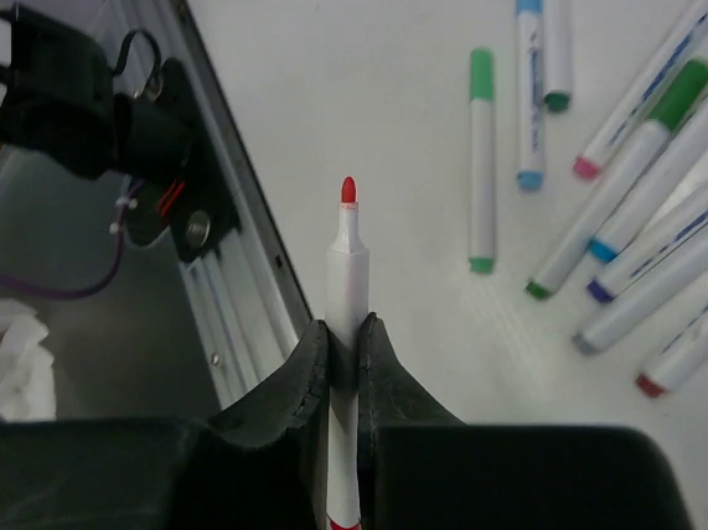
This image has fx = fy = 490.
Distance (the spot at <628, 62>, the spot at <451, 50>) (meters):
0.093
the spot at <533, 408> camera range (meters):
0.224
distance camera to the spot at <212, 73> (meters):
0.409
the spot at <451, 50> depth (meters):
0.271
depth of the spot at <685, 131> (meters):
0.196
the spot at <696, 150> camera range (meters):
0.192
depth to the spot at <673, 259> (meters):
0.194
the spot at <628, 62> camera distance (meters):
0.213
